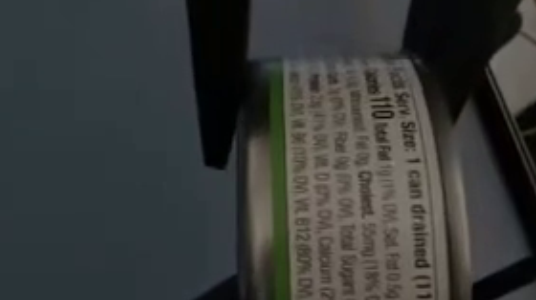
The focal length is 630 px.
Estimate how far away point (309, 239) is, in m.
0.090
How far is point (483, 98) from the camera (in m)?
0.541
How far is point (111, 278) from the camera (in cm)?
22.1
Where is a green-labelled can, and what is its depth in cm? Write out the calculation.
Position in the image: (357, 283)
Opposite edges: (239, 270), (467, 262)
Span in pixels = sqrt((467 - 239)^2 + (270 - 262)^2) = 228 px
True span ≈ 3.3 cm
Distance from the camera = focal length * true span / span in pixels = 630 * 3.3 / 228 = 9.1 cm
